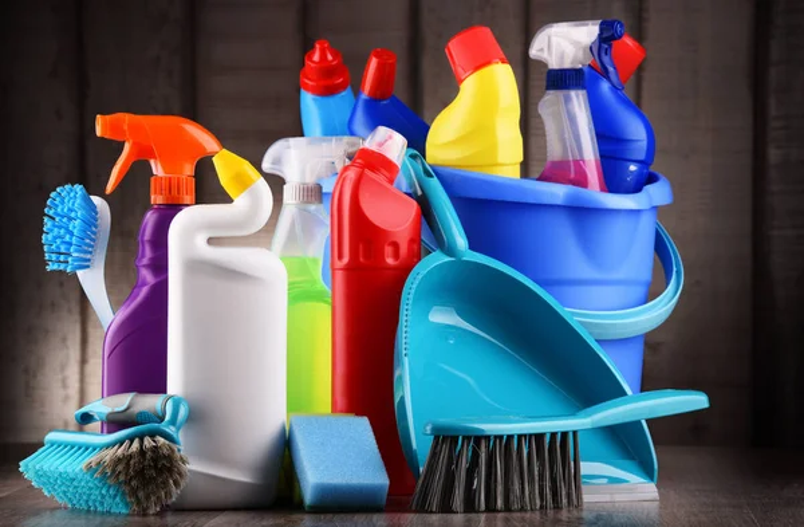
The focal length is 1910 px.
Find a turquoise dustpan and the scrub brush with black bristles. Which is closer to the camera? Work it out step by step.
Turquoise dustpan: at (501, 354), depth ≈ 151.6 cm
Scrub brush with black bristles: at (525, 455), depth ≈ 137.7 cm
Comparison: 137.7 < 151.6
Closer: scrub brush with black bristles
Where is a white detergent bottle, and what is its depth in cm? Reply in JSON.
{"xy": [229, 343], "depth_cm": 138.6}
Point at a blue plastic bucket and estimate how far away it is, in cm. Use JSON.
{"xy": [574, 251], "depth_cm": 157.3}
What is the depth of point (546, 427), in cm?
137.8
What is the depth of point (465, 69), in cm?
158.6
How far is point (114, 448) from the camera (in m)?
1.33
